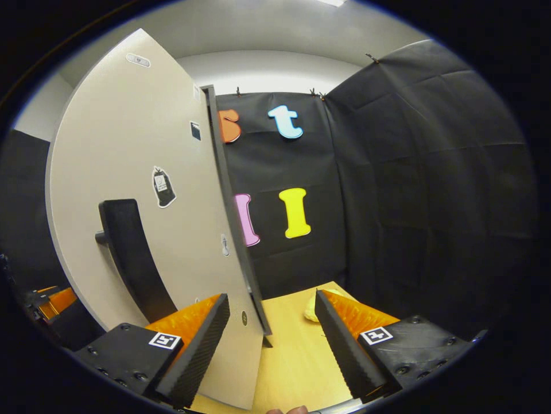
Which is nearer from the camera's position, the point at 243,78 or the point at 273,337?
the point at 273,337

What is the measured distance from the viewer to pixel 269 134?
69.1 cm

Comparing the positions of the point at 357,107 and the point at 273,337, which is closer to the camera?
the point at 273,337

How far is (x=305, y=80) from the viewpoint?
765mm

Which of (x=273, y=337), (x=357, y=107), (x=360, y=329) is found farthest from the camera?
(x=357, y=107)

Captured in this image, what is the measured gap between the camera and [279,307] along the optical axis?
531 millimetres

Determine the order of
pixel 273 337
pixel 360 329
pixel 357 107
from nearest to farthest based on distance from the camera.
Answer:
1. pixel 360 329
2. pixel 273 337
3. pixel 357 107

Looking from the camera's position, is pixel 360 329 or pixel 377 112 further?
pixel 377 112

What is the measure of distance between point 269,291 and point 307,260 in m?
0.220

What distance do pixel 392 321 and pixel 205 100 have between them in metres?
0.417

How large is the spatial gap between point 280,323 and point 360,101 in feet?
2.952

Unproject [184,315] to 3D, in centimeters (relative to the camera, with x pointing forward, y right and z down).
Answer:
(8.7, -5.6, 7.7)

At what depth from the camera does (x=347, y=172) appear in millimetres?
707

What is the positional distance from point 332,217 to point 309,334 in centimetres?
52.4

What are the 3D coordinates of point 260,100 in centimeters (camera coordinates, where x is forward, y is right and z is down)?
(68.4, -6.0, -53.2)

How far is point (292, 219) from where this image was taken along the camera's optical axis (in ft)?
2.327

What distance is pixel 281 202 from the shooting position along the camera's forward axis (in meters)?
0.700

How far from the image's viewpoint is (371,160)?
22.72 inches

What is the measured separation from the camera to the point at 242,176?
0.667 m

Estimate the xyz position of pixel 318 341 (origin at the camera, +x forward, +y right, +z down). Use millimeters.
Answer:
(331, 112, 373)

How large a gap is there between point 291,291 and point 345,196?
0.510m

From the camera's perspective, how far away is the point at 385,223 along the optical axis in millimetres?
556

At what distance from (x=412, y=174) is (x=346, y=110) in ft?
1.325
